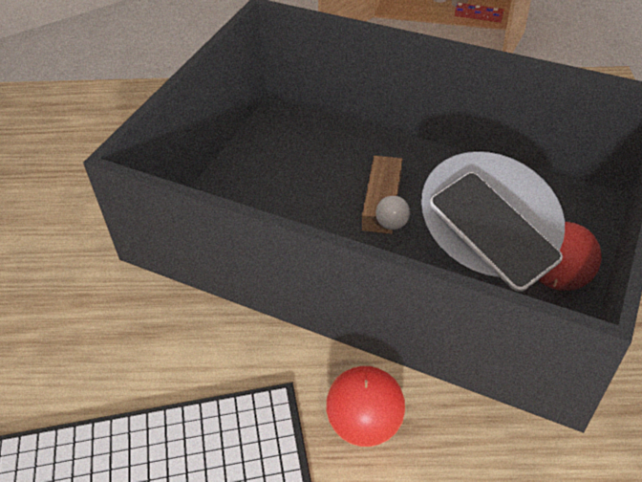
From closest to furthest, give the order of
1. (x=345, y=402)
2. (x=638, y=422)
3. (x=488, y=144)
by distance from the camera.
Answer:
(x=345, y=402)
(x=638, y=422)
(x=488, y=144)

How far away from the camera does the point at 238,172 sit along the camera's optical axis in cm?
102.5

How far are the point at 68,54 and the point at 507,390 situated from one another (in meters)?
2.475

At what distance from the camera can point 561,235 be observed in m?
0.810

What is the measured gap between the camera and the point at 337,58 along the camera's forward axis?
3.376 feet

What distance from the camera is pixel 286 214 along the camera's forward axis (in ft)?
3.162

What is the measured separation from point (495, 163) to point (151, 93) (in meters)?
0.606

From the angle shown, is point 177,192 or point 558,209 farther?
point 558,209

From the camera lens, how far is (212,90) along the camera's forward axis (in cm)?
98.3

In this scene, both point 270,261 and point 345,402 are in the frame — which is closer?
point 345,402

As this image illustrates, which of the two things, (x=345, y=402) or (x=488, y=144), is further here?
(x=488, y=144)

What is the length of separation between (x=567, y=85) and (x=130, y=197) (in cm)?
56.5

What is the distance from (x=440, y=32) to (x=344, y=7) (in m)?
0.396

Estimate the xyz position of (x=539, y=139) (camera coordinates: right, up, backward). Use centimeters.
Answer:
(30.4, 14.2, -97.4)

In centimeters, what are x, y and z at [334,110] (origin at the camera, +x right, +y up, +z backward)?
(2.2, 20.5, -110.2)

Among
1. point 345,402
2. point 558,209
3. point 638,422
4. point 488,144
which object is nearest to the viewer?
point 345,402

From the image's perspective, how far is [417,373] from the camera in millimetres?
792

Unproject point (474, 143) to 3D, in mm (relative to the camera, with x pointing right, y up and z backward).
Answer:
(225, 143, -1028)

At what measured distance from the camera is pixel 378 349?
798 millimetres

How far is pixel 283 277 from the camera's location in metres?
0.781

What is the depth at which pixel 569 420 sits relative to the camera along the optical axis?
73.2 cm

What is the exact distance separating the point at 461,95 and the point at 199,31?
205.8 cm

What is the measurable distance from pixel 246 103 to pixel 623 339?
0.680 meters
